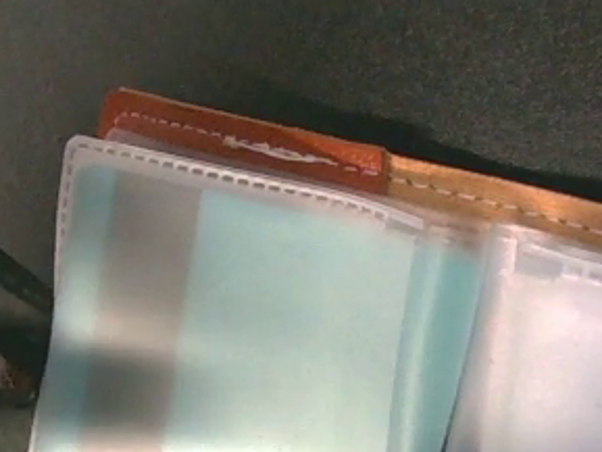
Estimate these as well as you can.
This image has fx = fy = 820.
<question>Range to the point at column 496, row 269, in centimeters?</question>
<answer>8.3</answer>
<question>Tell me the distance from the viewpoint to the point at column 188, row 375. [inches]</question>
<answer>4.2</answer>
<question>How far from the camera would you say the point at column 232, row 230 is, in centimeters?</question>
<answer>10.2</answer>
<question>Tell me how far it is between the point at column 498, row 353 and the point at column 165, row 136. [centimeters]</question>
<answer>5.6</answer>
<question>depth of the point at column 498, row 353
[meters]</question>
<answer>0.082</answer>
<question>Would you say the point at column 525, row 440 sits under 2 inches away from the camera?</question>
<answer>Nope.</answer>
